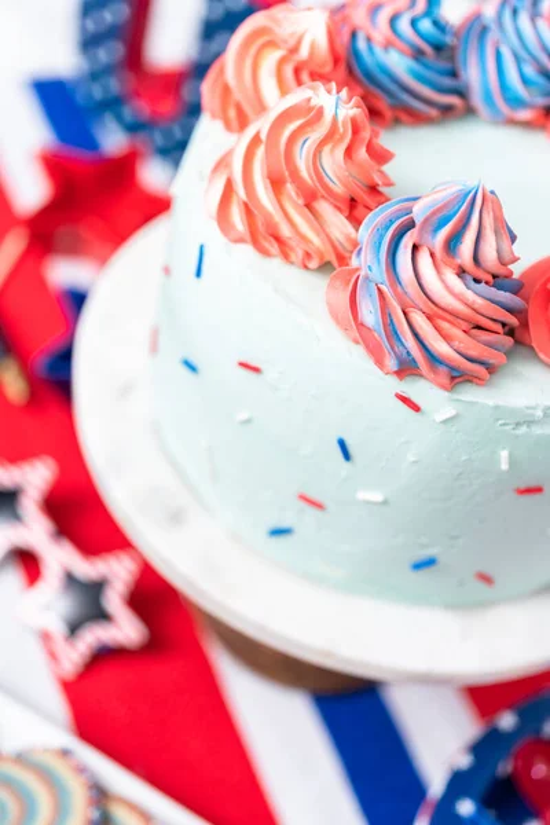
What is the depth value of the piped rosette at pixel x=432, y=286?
about 37.0 centimetres

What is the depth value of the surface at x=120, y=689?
about 46.3 centimetres

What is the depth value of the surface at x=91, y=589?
about 47.3 centimetres

